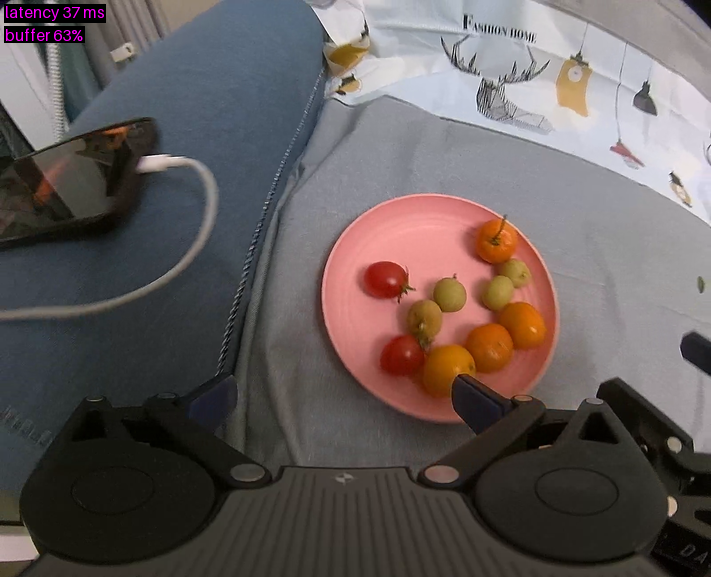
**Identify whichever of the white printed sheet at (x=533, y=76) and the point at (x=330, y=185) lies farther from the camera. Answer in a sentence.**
Between the white printed sheet at (x=533, y=76) and the point at (x=330, y=185), the greater distance from the camera belongs to the white printed sheet at (x=533, y=76).

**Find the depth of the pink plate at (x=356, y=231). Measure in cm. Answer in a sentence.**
The picture puts the pink plate at (x=356, y=231) at a depth of 27.8cm.

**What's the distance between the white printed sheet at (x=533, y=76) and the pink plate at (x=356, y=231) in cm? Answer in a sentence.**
The segment joining the white printed sheet at (x=533, y=76) and the pink plate at (x=356, y=231) has a length of 44.3cm.

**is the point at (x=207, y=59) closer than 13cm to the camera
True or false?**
False.

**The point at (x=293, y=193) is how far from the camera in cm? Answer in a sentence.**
In this image, the depth of the point at (x=293, y=193) is roughly 29.9cm.

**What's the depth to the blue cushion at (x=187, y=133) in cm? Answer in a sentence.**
The blue cushion at (x=187, y=133) appears at a camera distance of 17.9cm.

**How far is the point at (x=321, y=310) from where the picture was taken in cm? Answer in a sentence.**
Measured from the camera, the point at (x=321, y=310) is 25.4cm away.

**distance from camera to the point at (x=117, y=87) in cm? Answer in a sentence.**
From the lens, the point at (x=117, y=87) is about 19.1cm away.

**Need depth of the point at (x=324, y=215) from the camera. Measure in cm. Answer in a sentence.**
The depth at the point at (x=324, y=215) is 29.0cm.

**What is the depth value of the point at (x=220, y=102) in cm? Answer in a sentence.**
Looking through the camera, the point at (x=220, y=102) is about 20.4cm away.

